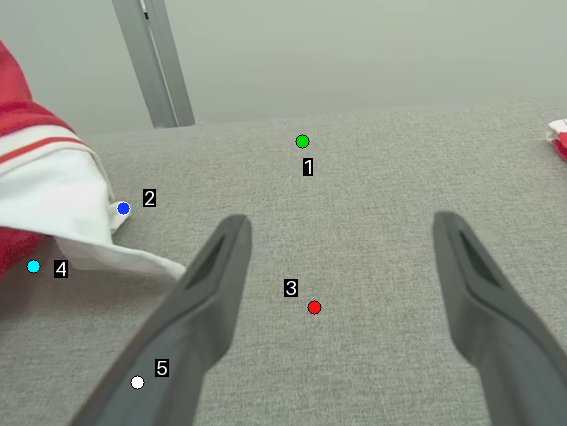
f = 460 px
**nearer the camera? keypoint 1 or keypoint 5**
Keypoint 5

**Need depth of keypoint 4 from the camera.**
~29.0 centimetres

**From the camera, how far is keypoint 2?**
~32.5 centimetres

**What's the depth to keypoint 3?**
~23.6 centimetres

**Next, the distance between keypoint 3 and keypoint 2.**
~16.3 centimetres

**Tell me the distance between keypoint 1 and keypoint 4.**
~21.9 centimetres

